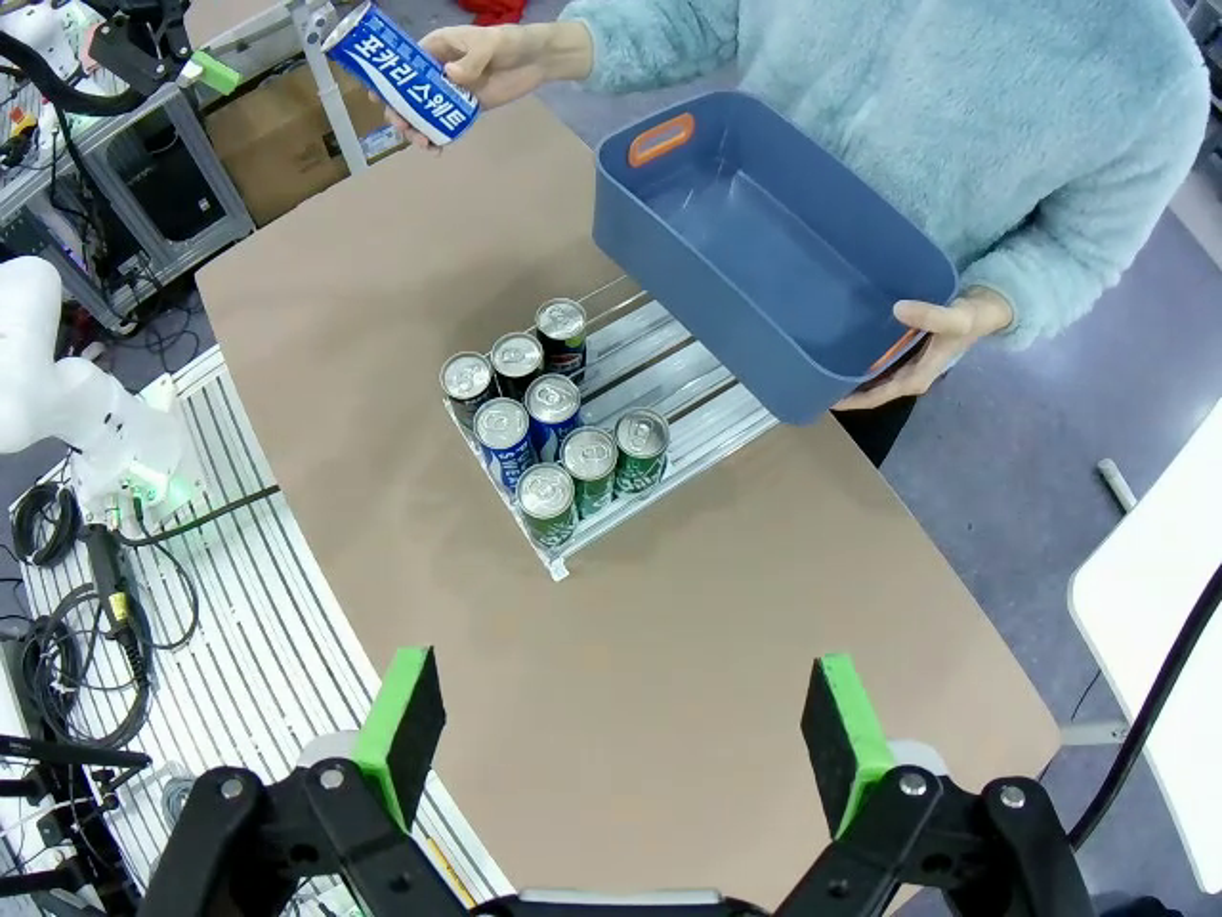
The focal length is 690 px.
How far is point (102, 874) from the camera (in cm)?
67.7
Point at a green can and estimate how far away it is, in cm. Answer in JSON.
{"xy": [545, 488], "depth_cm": 60.7}
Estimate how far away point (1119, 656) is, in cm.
69.1
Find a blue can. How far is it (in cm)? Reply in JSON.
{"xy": [503, 425], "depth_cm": 62.7}
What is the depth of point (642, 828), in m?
0.633
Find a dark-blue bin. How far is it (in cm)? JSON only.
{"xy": [753, 234], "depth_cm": 61.4}
